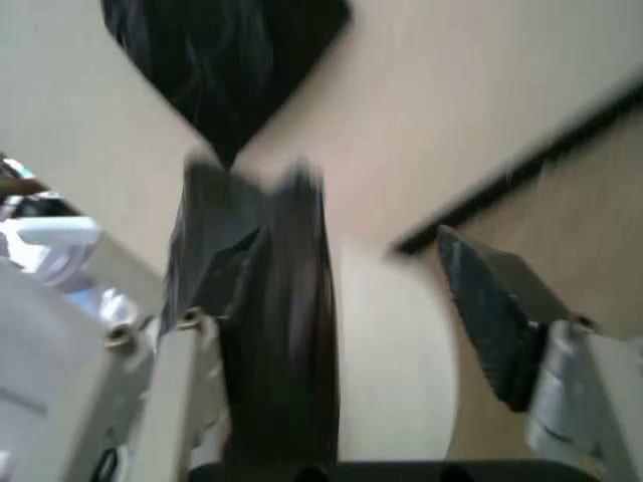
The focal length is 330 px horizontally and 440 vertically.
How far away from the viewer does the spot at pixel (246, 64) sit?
~52.0 centimeters
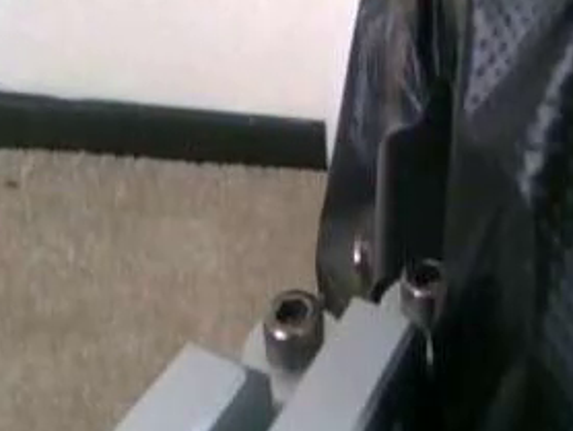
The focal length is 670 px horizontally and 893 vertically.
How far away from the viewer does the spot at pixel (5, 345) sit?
~57.3 centimeters
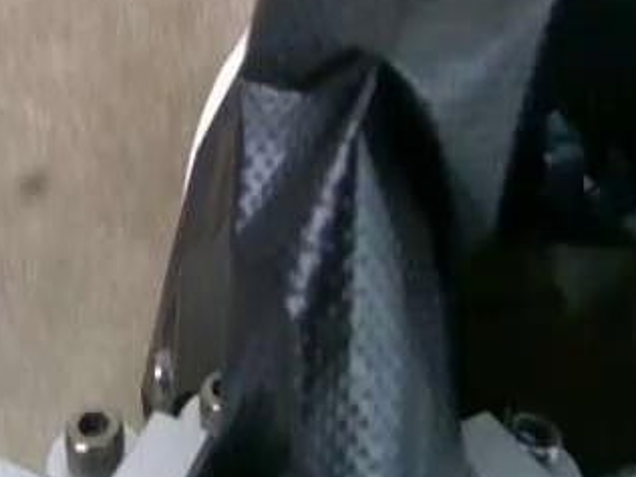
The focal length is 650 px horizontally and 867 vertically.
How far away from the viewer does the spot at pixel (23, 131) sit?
~40.4 centimeters
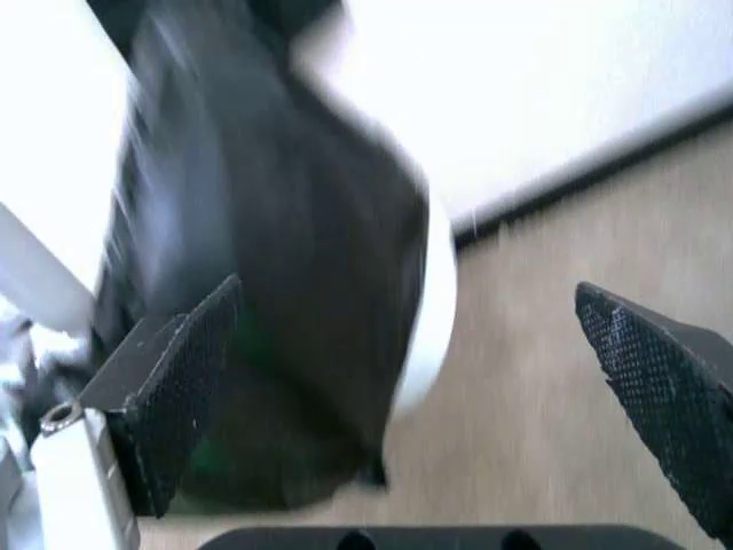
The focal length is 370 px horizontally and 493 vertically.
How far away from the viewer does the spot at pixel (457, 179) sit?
~66.8 centimeters
